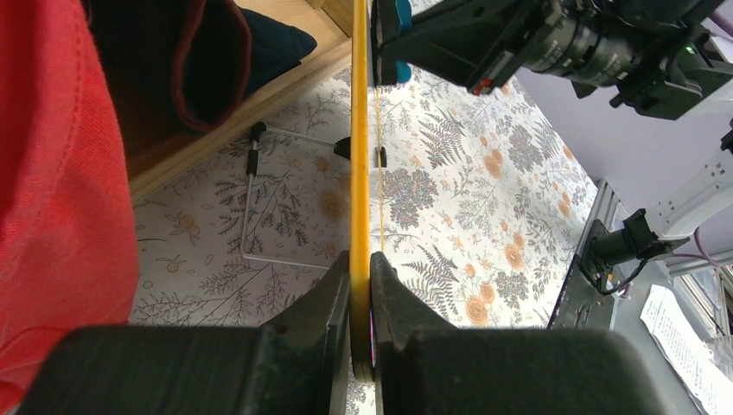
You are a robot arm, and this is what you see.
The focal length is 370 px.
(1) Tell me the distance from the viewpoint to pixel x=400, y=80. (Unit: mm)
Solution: 322 millimetres
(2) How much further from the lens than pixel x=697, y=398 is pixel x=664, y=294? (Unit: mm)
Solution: 132 millimetres
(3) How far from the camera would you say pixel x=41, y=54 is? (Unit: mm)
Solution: 58 millimetres
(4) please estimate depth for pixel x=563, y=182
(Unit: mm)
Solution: 822 millimetres
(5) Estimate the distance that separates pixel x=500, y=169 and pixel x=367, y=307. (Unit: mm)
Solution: 630 millimetres
